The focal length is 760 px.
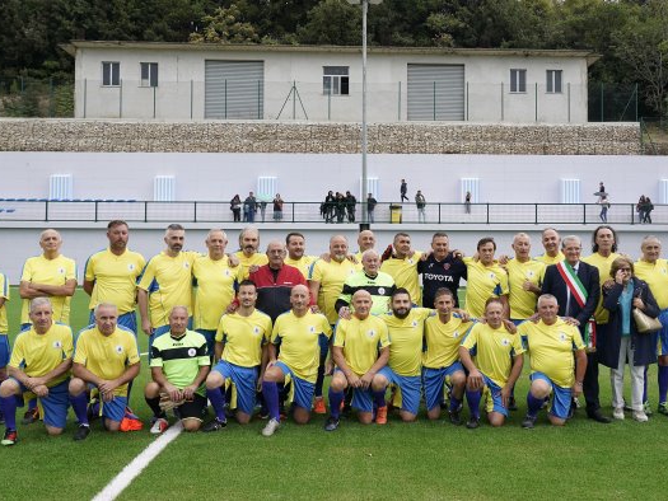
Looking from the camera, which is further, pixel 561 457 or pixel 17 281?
pixel 17 281

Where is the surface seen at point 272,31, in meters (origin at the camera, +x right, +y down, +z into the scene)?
(-4.06, -14.64, 50.93)

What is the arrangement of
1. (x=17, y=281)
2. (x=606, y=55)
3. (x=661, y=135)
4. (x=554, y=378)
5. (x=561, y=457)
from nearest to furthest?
1. (x=561, y=457)
2. (x=554, y=378)
3. (x=17, y=281)
4. (x=661, y=135)
5. (x=606, y=55)

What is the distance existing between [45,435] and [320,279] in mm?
2990

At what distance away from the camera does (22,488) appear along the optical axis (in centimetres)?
519

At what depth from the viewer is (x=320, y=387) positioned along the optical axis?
7643 millimetres

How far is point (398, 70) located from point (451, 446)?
32.0 m

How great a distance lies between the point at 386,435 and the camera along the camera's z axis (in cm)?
656

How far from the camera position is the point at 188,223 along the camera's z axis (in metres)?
27.4

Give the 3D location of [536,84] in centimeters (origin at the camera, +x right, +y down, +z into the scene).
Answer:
(982, -806, 3646)

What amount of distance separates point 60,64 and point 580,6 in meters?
34.6

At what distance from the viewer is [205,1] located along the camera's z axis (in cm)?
5016

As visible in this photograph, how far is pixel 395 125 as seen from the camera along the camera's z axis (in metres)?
34.0

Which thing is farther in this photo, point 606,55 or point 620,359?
point 606,55

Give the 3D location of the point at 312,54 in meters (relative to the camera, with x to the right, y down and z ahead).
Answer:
(-1.02, -9.38, 36.34)

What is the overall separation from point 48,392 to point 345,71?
3158 cm

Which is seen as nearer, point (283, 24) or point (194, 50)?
point (194, 50)

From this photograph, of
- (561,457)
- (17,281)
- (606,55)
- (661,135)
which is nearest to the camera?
(561,457)

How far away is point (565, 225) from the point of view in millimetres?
27682

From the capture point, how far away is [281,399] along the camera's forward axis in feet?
23.4

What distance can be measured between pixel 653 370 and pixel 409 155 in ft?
74.5

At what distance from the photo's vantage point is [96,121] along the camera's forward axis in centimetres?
3431

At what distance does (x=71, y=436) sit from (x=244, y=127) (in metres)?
28.5
